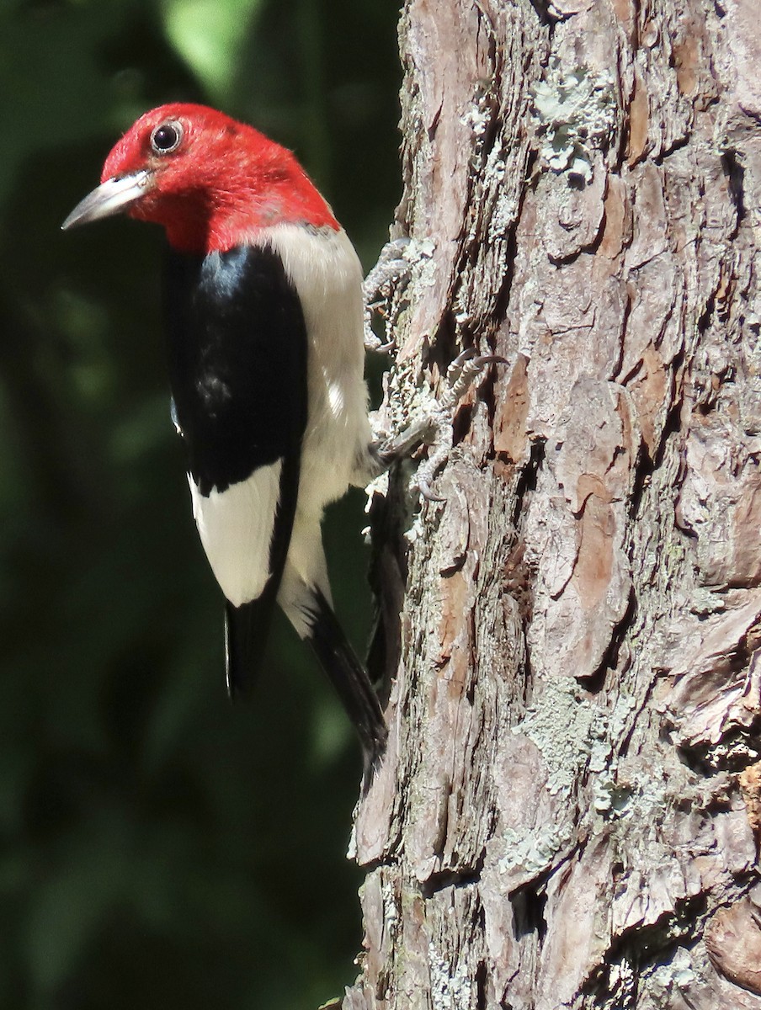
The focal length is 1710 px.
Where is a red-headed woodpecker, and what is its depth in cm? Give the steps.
Position in the image: (255, 372)
Edges: (204, 109), (366, 761)
Size in pixels = √((366 − 204)² + (761 − 109)²) = 672 px
Actual size ≈ 19.0 cm
Distance from the camera = focal length × actual size / size in pixels = 1710 × 19.0 / 672 = 48.3 cm
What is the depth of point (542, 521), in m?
0.371
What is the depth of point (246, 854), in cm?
52.5
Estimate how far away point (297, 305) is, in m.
0.477
